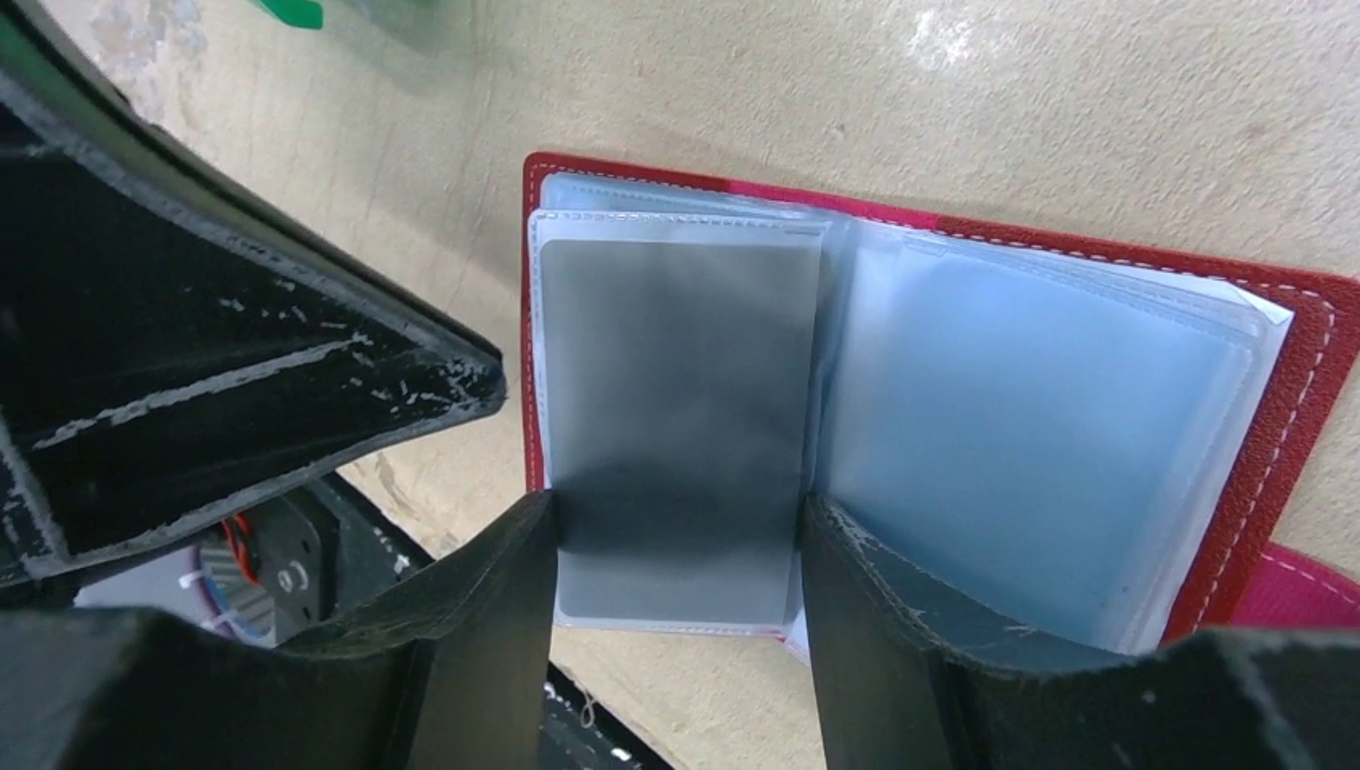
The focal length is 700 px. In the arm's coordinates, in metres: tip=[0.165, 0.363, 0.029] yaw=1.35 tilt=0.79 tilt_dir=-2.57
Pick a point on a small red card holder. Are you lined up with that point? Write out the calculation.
Small red card holder: pixel (1319, 295)
Going straight down, the gripper lands at: (683, 517)
Offset right in the image ~ 0.095 m
Offset up in the image ~ 0.054 m
Image right, in the arm's axes = (cos(yaw), sin(yaw)) = (cos(1.35), sin(1.35)) = (0.219, 0.976)
Image up, in the arm's axes = (-sin(yaw), cos(yaw)) = (-0.976, 0.219)
Move = offset right * image right + offset up * image up = 0.095 * (0.219, 0.976) + 0.054 * (-0.976, 0.219) = (-0.032, 0.105) m
New position = tip + move = (0.165, 0.363) + (-0.032, 0.105) = (0.133, 0.468) m
Length of the move = sqrt((-0.032)**2 + 0.105**2) = 0.110 m
Lined up (within 0.02 m)? 0.110 >= 0.02, so no
